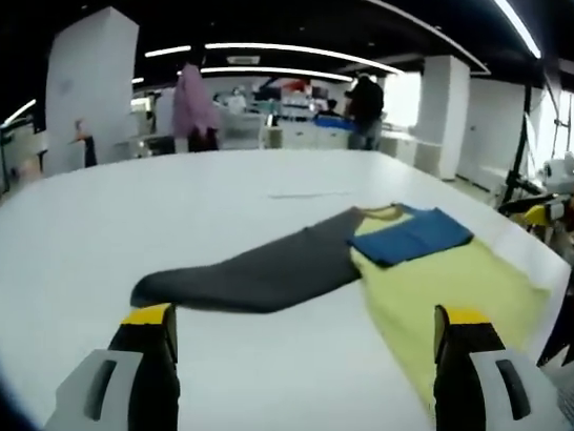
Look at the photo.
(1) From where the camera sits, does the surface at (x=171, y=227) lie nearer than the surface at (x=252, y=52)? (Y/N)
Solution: Y.
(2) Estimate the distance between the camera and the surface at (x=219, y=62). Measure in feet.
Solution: It's 14.9 feet away.
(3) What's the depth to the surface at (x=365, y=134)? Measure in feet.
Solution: Around 7.5 feet.
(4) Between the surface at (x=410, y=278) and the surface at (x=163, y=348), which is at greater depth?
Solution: That would be the surface at (x=410, y=278).
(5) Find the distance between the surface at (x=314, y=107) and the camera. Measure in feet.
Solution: It's about 16.6 feet away.
